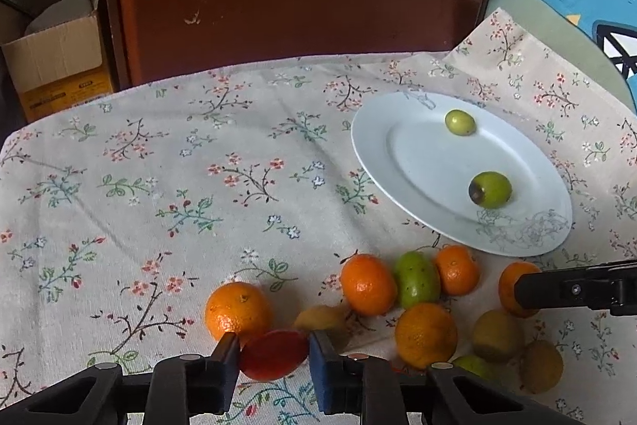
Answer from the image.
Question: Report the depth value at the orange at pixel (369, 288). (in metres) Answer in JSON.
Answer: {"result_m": 0.188}

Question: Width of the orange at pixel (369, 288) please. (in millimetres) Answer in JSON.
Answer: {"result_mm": 26}

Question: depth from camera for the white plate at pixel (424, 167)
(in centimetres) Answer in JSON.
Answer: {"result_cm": 28.4}

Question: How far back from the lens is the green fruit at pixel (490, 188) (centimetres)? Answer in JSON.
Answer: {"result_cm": 24.5}

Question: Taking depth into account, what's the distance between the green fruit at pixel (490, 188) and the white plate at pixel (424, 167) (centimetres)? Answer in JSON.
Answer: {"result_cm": 5.8}

